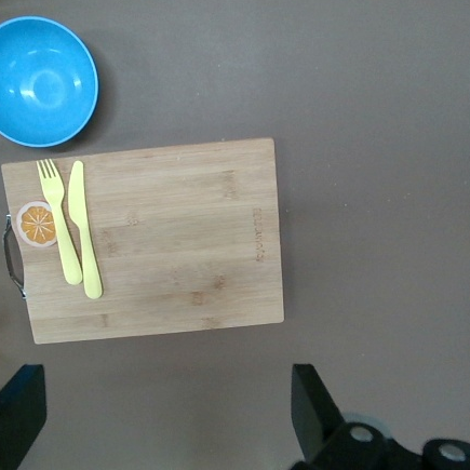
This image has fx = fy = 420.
The gripper's remaining advance to be level with the orange located at (35, 216) is 0.350m.
The distance from the fingertips to the cutting board located at (184, 216) is 0.357m.
Looking through the camera, the blue bowl located at (35, 80) is about 0.482m away.
In the wrist camera frame, the gripper points at the blue bowl located at (35, 80) by going up.
To face the orange located at (35, 216) head-on, the hand should translate 0.187m left and 0.030m up.
To grasp the blue bowl located at (35, 80), the jaws have to slide left.
